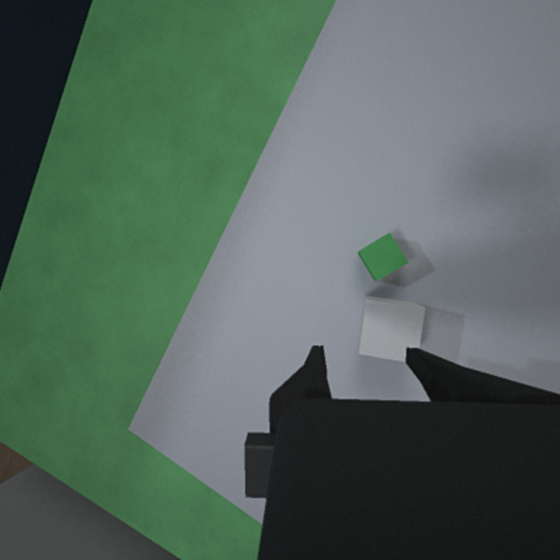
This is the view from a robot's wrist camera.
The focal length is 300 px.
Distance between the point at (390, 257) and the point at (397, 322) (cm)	4.8
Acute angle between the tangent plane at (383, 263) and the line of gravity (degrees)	90
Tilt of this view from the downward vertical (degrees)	13
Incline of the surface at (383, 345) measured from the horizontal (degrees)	0
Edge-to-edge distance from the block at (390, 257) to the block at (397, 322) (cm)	1.4
